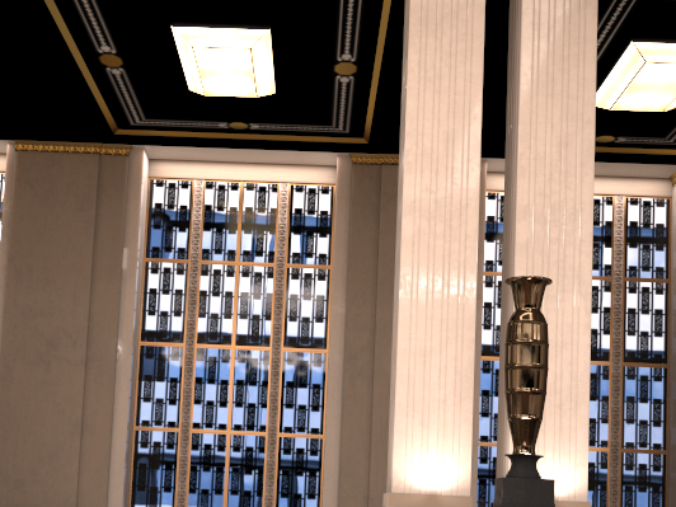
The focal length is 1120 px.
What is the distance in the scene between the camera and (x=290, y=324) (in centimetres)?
1757

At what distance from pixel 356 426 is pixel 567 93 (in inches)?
291

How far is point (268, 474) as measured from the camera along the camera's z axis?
17.0 m

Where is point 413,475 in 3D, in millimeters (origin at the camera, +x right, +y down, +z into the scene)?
(677, 1974, 9851)

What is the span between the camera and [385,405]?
16.7 metres

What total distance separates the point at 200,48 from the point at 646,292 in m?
8.24

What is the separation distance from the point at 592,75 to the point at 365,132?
6579 mm

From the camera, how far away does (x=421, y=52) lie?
423 inches

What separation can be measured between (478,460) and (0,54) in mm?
9039

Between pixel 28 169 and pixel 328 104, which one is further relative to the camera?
pixel 28 169

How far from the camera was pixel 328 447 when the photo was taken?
16575mm

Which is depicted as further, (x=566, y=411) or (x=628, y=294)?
(x=628, y=294)

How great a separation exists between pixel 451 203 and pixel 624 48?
459 centimetres

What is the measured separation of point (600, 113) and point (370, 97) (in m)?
3.19

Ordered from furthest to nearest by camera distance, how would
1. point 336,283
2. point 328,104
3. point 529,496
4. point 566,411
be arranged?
1. point 336,283
2. point 328,104
3. point 566,411
4. point 529,496

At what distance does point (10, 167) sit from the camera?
57.2ft

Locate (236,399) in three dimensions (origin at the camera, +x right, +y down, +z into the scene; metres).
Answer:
(-1.57, 2.27, 17.28)

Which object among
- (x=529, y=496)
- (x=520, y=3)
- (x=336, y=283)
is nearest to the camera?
(x=529, y=496)

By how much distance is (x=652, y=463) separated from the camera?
1722 cm

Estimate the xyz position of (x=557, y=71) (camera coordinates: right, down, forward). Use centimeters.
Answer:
(200, -164, 1072)

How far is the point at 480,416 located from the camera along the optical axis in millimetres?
17319

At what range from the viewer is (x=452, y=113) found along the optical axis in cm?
1062
